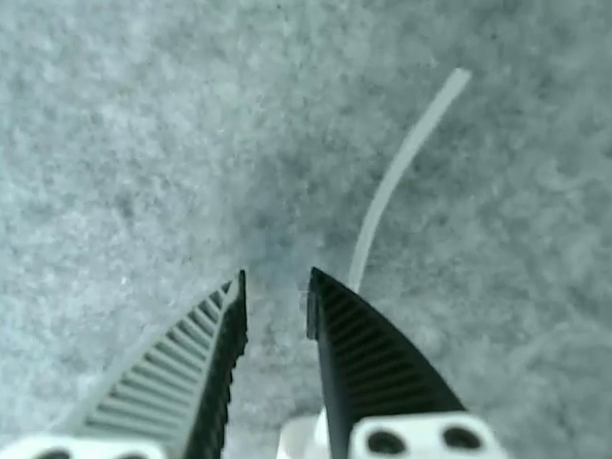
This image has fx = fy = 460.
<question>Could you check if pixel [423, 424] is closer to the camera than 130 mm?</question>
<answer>Yes</answer>
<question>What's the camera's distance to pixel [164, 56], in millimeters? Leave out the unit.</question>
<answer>117</answer>
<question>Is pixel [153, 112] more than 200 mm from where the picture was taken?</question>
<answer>No</answer>
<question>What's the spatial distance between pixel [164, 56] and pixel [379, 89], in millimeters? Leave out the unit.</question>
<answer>54</answer>
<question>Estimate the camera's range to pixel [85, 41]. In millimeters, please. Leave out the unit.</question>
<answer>116</answer>
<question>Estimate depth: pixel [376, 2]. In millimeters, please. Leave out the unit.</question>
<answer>112</answer>
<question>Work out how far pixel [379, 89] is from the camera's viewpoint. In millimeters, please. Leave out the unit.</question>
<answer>116</answer>
